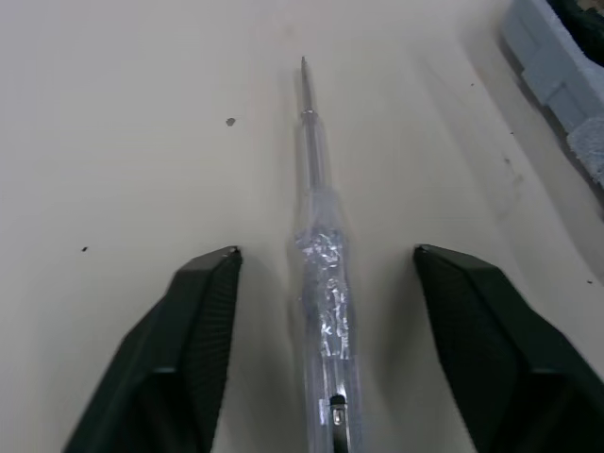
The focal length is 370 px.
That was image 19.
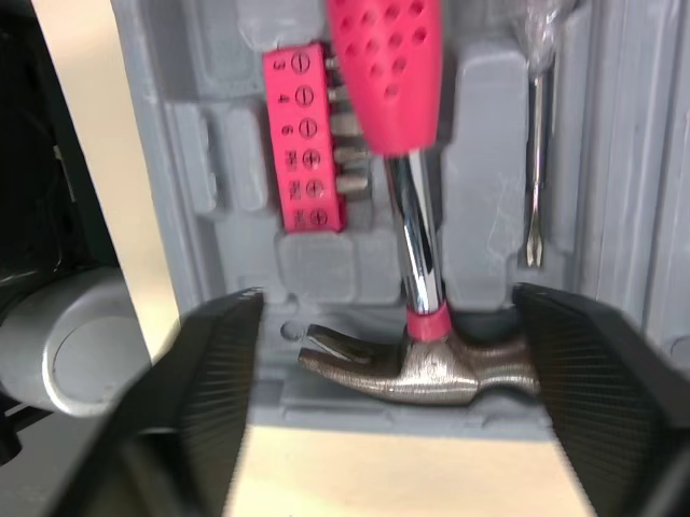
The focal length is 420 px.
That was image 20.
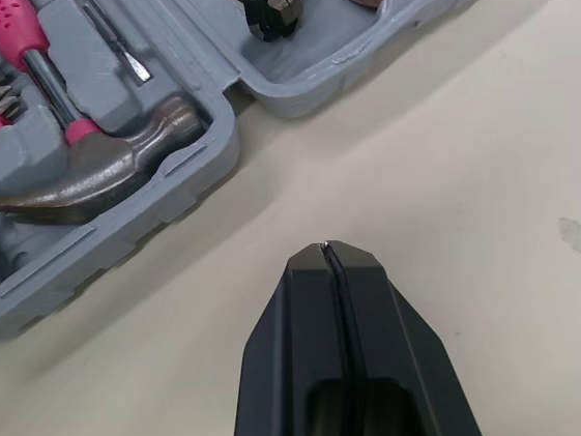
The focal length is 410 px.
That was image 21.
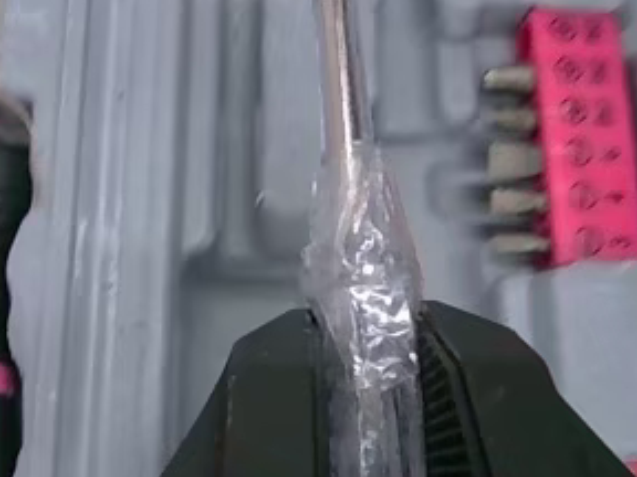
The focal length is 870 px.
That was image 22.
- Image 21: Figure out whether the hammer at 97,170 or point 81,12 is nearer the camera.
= hammer at 97,170
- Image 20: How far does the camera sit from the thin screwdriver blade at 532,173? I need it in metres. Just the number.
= 0.105
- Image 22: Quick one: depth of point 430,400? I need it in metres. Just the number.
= 0.082
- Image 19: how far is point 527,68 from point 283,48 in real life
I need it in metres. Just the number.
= 0.081
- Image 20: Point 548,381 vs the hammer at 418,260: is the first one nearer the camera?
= yes
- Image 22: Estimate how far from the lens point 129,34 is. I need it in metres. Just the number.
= 0.143
